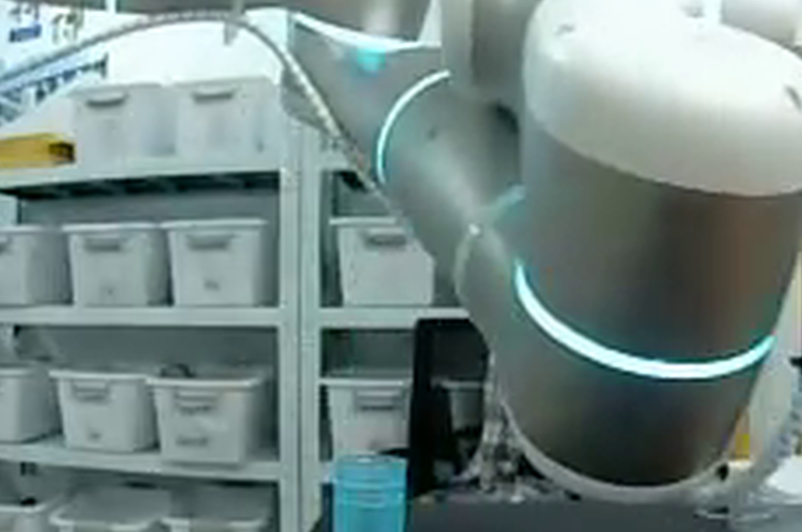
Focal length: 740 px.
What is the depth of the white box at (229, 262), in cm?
208.2
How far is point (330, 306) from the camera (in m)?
2.036
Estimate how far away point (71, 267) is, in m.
2.021
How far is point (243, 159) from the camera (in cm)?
196.9
